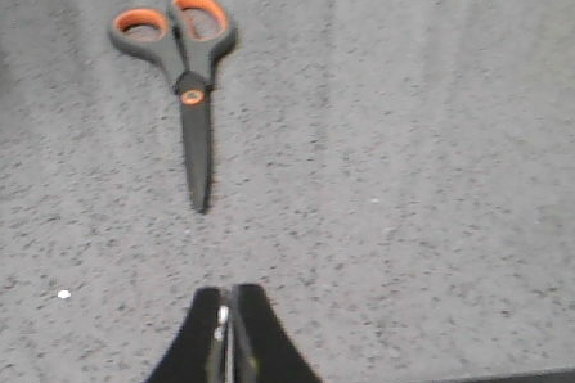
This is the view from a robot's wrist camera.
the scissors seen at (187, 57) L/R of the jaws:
left
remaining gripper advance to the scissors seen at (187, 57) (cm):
27.8
